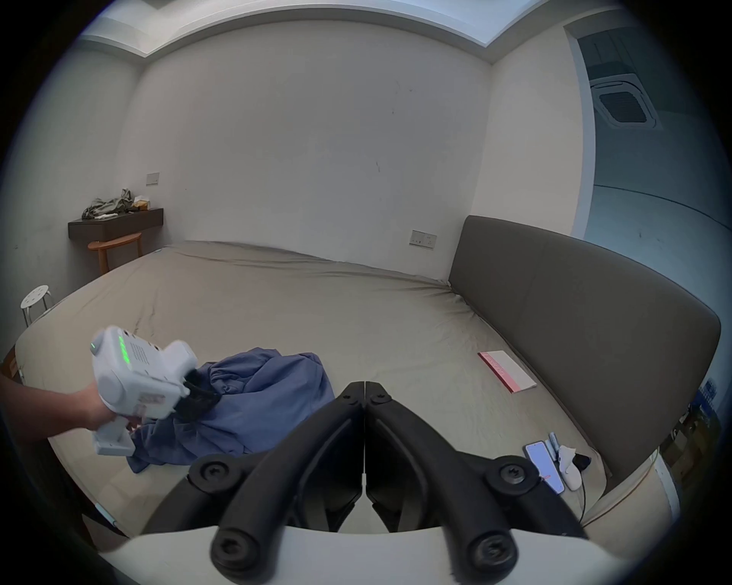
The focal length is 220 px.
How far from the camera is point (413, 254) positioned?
1429 mm

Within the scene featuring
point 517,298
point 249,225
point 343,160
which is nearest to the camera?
point 517,298

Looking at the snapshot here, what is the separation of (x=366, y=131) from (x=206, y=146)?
44.33 inches

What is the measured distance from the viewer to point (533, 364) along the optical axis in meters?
0.621

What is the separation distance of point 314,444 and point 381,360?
549 millimetres

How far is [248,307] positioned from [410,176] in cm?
118.3

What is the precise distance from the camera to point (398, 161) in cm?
118.8

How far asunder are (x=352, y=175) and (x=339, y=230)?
14.29 inches

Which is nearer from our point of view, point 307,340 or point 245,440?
point 245,440

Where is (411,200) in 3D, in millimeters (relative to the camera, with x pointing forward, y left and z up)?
(1288, -291, 595)

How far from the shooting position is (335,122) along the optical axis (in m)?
1.062

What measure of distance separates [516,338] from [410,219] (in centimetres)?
95.0

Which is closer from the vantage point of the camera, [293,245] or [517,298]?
[517,298]

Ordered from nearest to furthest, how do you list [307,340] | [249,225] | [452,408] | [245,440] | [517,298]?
[245,440], [452,408], [307,340], [517,298], [249,225]

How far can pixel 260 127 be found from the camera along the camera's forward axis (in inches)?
40.22

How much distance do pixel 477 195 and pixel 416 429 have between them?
1.556 meters

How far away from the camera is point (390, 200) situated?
1.284 meters

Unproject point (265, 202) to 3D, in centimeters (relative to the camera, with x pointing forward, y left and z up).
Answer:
(123.0, 65.5, 58.4)

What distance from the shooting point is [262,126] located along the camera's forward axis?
1.018m

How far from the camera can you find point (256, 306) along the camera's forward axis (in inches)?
27.76

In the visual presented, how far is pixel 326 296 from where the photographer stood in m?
0.890

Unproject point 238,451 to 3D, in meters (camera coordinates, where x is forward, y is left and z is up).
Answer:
(0.240, 0.200, -0.249)

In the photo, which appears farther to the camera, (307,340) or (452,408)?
(307,340)
